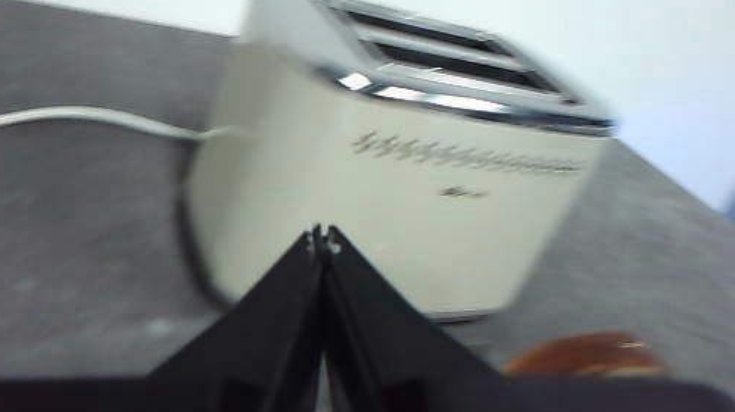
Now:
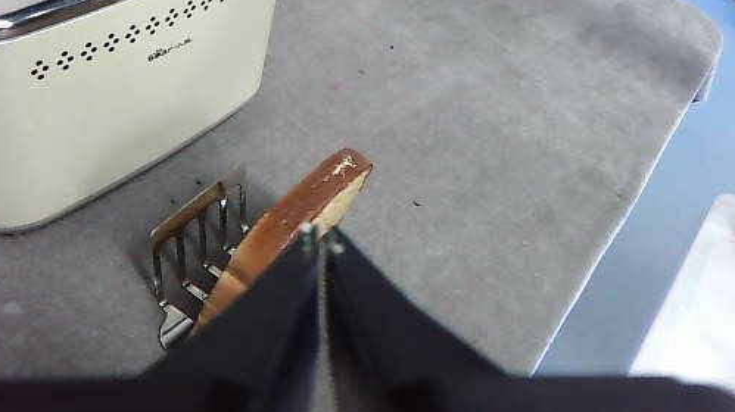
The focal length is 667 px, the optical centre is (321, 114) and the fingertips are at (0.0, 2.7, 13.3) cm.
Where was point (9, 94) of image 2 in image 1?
[327, 154]
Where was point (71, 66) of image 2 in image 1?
[384, 157]
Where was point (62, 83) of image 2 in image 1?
[370, 169]
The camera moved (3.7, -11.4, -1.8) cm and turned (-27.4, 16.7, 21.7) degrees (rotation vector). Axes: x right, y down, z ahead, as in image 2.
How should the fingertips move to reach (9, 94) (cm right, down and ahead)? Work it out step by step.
Match in image 1: (327, 154)
Lens distortion: small
With the camera's turn undone = (327, 154) rotated by (27.4, -16.7, -21.7) degrees = (70, -147)
Disparity in y = -147 - 94 = -241 px
Pixels from centre = -147 - 114 = -261 px
Depth = (focal length · move down - pixels from centre · move ahead) / disparity = (667 · (-11.4) - (-261) · (-1.8)) / (-241) = (-7603.8 - 469.8) / (-241) = -8073.6 / (-241) = 33.5 cm
Right of the camera = (x - centre x) · depth / focal length = (9 - 321) · 33.5 / 667 = -15.7 cm
Down from the camera = (y - centre y) · depth / focal length = (94 - 114) · 33.5 / 667 = -1.0 cm
From the fingertips = (right, down, depth) - fingertips = (-15.7, -1.0, 33.5) - (0.0, 2.7, 13.3) = (-15.7, -3.7, 20.2) cm
Between the fingers? no
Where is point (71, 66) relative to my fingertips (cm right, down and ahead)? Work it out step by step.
Match in image 1: (384, 157)
Lens distortion: small
With the camera's turn undone = (384, 157) rotated by (27.4, -16.7, -21.7) degrees = (132, -165)
Disparity in y = -165 - 66 = -231 px
Pixels from centre = -165 - 114 = -279 px
Depth = (focal length · move down - pixels from centre · move ahead) / disparity = (667 · (-11.4) - (-279) · (-1.8)) / (-231) = (-7603.8 - 502.2) / (-231) = -8106 / (-231) = 35.1 cm
Right of the camera = (x - centre x) · depth / focal length = (71 - 321) · 35.1 / 667 = -13.2 cm
Down from the camera = (y - centre y) · depth / focal length = (66 - 114) · 35.1 / 667 = -2.5 cm
From the fingertips = (right, down, depth) - fingertips = (-13.2, -2.5, 35.1) - (0.0, 2.7, 13.3) = (-13.2, -5.2, 21.8) cm
Between the fingers? no
